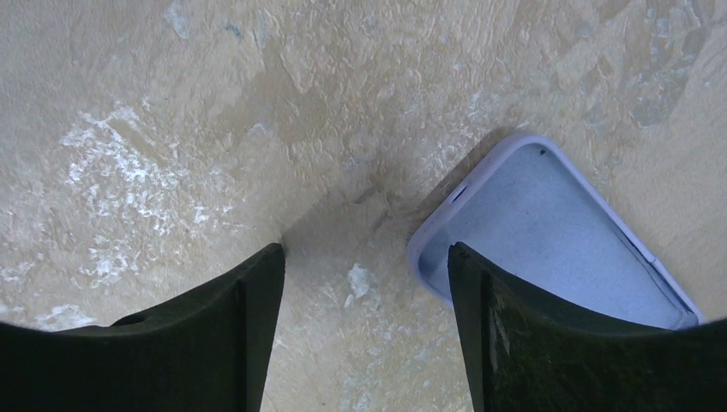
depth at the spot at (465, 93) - 14.3 cm
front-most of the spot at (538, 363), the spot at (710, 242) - the spot at (538, 363)
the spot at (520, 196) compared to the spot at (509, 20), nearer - the spot at (509, 20)
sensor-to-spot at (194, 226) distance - 14.6 cm
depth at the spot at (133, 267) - 14.8 cm
